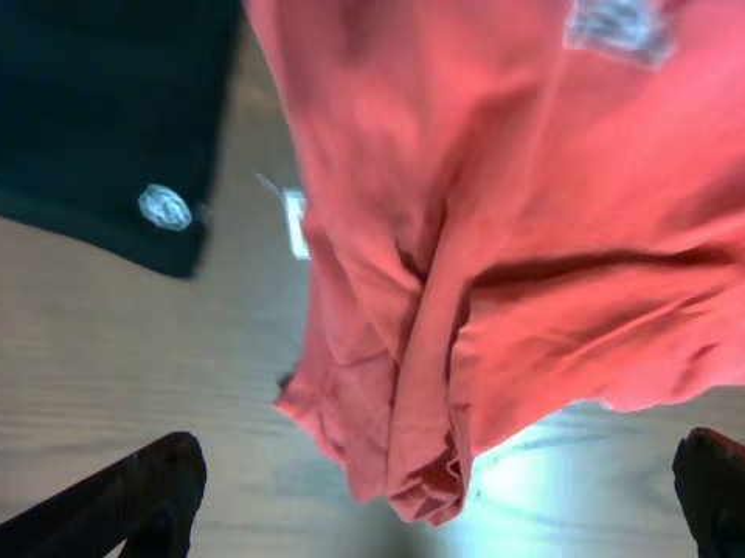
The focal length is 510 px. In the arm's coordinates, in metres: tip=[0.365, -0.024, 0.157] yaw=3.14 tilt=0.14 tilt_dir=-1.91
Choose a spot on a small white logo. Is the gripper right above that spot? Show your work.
Small white logo: at (163, 206)
Where the gripper would land: (426, 259)
Offset right in the image ≈ -0.122 m
Offset up in the image ≈ 0.018 m
Image right, in the arm's axes = (cos(yaw), sin(yaw)) = (cos(3.14), sin(3.14)) = (-1.000, 0.002)
Image up, in the arm's axes = (-sin(yaw), cos(yaw)) = (-0.002, -1.000)
Move = offset right · image right + offset up · image up = -0.122 · (-1.000, 0.002) + 0.018 · (-0.002, -1.000) = (0.122, -0.018) m
New position = tip + move = (0.365, -0.024) + (0.122, -0.018) = (0.487, -0.042) m
Length of the move = √(0.122² + (-0.018)²) = 0.123 m
Lined up (within 0.02 m)? 0.123 ≥ 0.02, so no
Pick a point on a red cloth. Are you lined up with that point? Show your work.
Red cloth: at (615, 233)
Where the gripper would land: (426, 259)
Offset right in the image ≈ 0.085 m
Offset up in the image ≈ 0.009 m
Image right, in the arm's axes = (cos(yaw), sin(yaw)) = (cos(3.14), sin(3.14)) = (-1.000, 0.002)
Image up, in the arm's axes = (-sin(yaw), cos(yaw)) = (-0.002, -1.000)
Move = offset right · image right + offset up · image up = 0.085 · (-1.000, 0.002) + 0.009 · (-0.002, -1.000) = (-0.085, -0.009) m
New position = tip + move = (0.365, -0.024) + (-0.085, -0.009) = (0.280, -0.033) m
Length of the move = √((-0.085)² + (-0.009)²) = 0.085 m
Lined up (within 0.02 m)? 0.085 ≥ 0.02, so no
